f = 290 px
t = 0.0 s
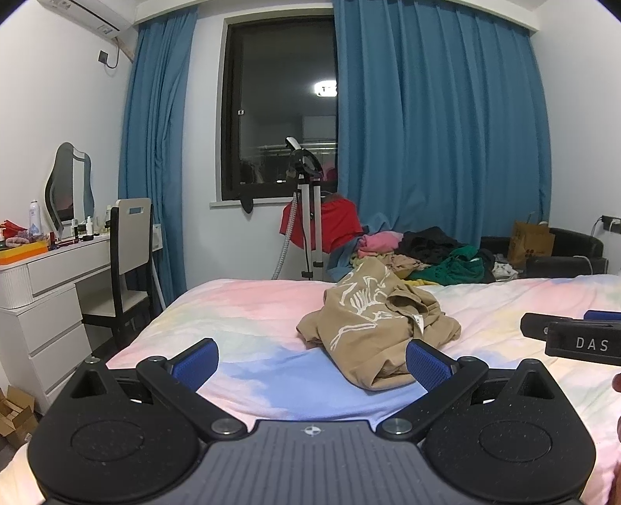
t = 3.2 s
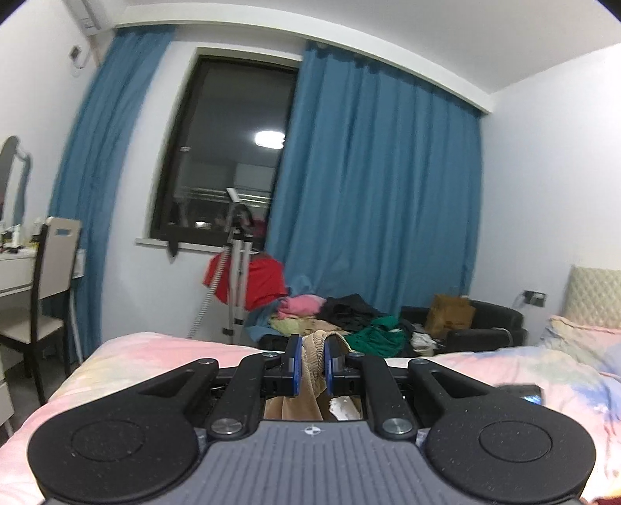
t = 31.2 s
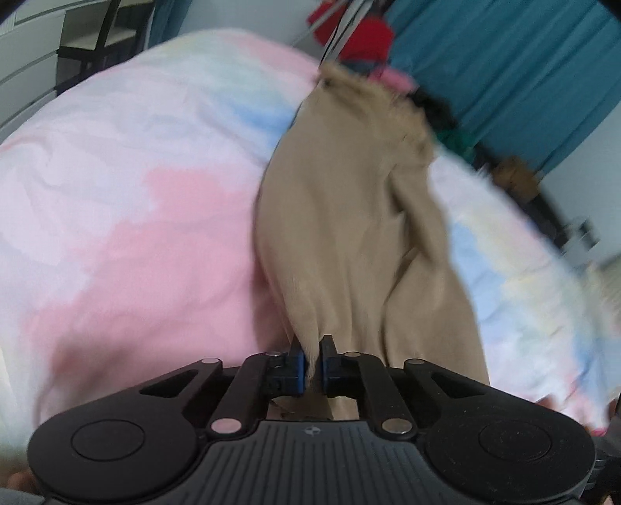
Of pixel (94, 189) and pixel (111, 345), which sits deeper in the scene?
pixel (94, 189)
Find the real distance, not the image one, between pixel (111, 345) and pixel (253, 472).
14 centimetres
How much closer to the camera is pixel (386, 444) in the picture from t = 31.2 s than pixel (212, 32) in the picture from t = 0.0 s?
158 centimetres
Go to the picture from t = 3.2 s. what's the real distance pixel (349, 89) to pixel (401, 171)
69 centimetres
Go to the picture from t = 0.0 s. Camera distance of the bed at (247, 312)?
60 centimetres
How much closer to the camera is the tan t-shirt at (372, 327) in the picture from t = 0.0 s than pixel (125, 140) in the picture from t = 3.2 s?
107 centimetres
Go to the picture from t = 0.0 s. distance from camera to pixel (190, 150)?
181 centimetres
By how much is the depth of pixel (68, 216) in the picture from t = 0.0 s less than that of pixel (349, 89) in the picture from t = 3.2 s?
60 centimetres
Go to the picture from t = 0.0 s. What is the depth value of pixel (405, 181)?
170 centimetres
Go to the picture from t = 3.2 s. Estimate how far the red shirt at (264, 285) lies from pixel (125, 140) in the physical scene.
134 centimetres
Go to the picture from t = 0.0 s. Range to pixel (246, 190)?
190 centimetres
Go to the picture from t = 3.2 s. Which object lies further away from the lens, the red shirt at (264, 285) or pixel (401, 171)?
pixel (401, 171)
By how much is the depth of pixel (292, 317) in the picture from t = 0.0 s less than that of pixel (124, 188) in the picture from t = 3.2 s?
100 centimetres
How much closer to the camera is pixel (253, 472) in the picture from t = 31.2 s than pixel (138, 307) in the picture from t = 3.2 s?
156 centimetres
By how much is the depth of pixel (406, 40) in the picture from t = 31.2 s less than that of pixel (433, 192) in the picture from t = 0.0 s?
50 centimetres
